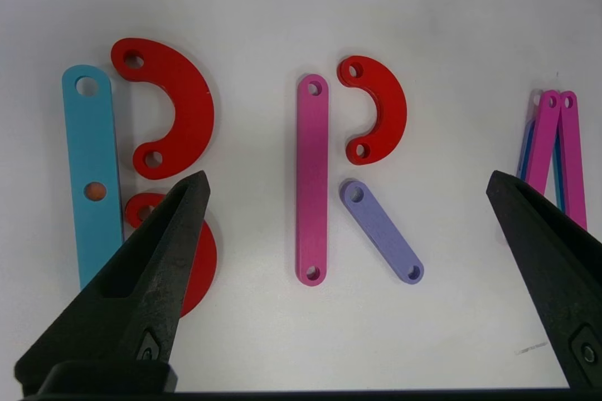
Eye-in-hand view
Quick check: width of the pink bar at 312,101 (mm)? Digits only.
19
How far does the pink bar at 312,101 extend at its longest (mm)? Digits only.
130
